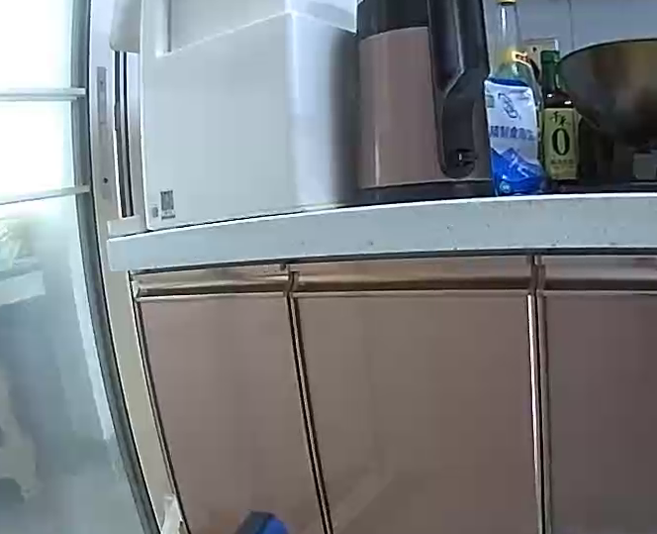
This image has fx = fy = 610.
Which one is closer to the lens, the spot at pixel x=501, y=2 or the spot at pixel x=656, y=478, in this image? the spot at pixel x=656, y=478
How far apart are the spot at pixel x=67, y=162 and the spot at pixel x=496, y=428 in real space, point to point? 822mm
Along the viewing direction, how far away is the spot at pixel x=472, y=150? 587mm
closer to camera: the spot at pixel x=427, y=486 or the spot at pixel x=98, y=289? the spot at pixel x=427, y=486
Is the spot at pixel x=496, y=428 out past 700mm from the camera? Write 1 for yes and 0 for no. 0
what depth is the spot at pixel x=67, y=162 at 975mm
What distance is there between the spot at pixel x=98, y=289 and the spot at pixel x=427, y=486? 678mm
